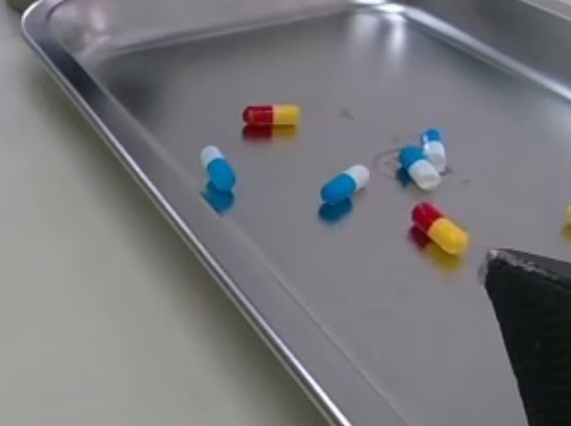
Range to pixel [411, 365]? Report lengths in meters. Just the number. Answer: 0.188
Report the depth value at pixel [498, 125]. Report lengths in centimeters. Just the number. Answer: 29.2
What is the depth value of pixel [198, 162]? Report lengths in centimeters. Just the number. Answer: 25.8
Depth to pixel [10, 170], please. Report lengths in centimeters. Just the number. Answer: 24.6
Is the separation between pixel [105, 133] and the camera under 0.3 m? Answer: Yes.
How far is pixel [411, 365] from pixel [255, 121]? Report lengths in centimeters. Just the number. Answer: 12.1
